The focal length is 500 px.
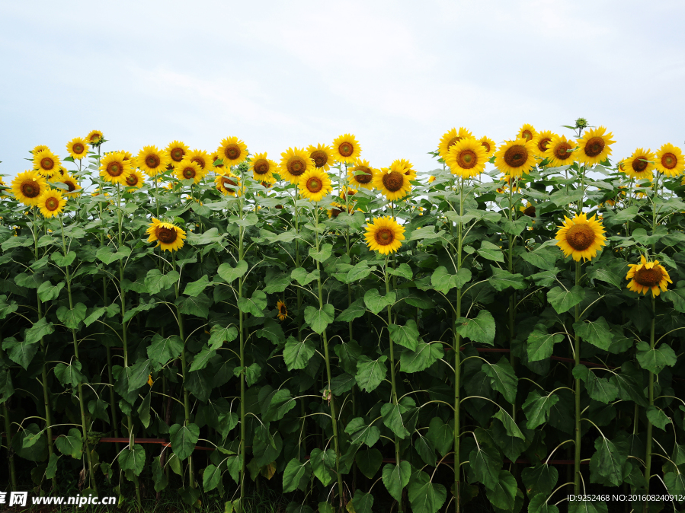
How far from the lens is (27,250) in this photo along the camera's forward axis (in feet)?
13.3

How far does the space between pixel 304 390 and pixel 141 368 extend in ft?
3.87

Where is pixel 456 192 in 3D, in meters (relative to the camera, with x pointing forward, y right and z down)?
(3.29, 0.75, -0.43)

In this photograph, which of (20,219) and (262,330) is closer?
(262,330)

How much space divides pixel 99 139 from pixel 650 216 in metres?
4.41

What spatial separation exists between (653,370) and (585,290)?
59 centimetres

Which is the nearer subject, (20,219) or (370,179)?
(370,179)

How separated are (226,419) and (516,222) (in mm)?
2340

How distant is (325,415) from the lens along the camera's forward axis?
11.2 feet

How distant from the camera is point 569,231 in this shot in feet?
9.52

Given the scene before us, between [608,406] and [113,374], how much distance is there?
3378 mm

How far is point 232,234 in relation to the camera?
10.9ft

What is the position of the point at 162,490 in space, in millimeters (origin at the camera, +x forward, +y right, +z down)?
(3873, -1400, 1824)

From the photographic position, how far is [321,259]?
3.00 metres

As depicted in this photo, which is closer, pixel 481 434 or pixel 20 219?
pixel 481 434

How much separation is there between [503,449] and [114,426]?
2.93m

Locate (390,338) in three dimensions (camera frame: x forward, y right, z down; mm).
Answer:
(2995, 290, 494)

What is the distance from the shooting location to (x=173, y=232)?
11.0 feet

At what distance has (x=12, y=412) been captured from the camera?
4.19 meters

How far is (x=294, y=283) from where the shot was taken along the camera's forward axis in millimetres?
3375

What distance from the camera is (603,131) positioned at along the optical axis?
10.7 ft
